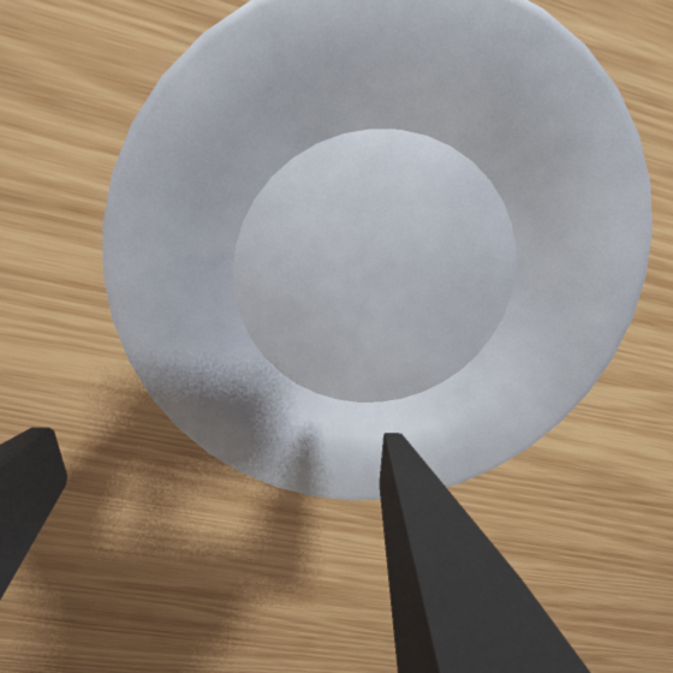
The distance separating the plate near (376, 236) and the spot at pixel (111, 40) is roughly 12.3cm.
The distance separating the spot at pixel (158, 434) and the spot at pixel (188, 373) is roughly 5.5cm.
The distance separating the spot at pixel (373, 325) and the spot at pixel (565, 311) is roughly 8.8cm.
